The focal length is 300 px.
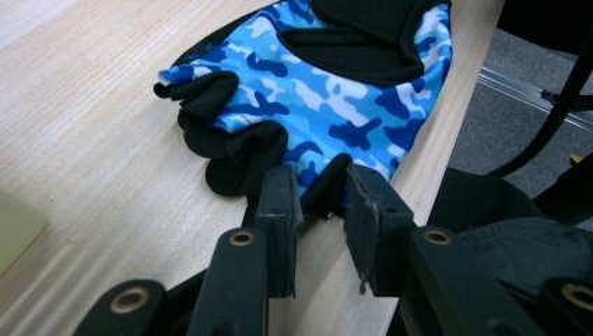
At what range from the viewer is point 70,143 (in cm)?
11.6

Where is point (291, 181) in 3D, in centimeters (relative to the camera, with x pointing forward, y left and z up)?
(8.9, 0.1, -0.4)

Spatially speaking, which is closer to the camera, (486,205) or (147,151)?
(147,151)

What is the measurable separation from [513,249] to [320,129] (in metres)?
0.167

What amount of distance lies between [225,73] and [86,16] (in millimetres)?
88

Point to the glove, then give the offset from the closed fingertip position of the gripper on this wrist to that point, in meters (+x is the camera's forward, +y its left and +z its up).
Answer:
(336, 90), offset (0.012, -0.007, 0.040)

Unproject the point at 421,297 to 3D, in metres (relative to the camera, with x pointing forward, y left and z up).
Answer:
(0.066, -0.027, -0.028)

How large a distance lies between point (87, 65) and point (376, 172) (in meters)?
0.132

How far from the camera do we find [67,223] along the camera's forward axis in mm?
103

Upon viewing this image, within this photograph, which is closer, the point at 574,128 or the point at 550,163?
the point at 550,163

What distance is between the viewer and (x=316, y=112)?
0.402 feet

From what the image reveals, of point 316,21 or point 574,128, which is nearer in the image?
point 316,21

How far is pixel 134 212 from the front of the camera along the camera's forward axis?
10.8 cm

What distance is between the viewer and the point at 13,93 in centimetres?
12.2

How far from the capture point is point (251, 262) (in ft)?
0.198

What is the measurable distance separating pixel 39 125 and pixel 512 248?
26.3 cm

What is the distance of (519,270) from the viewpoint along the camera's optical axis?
19.1 centimetres

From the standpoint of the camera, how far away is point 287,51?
13.0 centimetres
